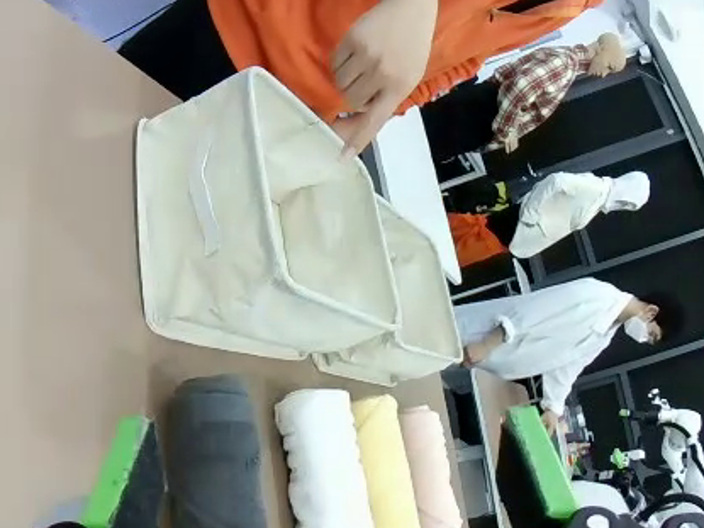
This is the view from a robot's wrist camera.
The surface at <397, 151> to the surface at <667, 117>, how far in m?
That's roughly 3.28 meters.
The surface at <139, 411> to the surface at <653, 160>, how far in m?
That's roughly 4.24 meters.
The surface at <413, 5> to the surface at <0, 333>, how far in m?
That's roughly 0.45 meters.
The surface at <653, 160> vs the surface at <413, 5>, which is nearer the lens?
It looks like the surface at <413, 5> is nearer.
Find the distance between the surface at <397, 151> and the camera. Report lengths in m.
1.54 meters or so.
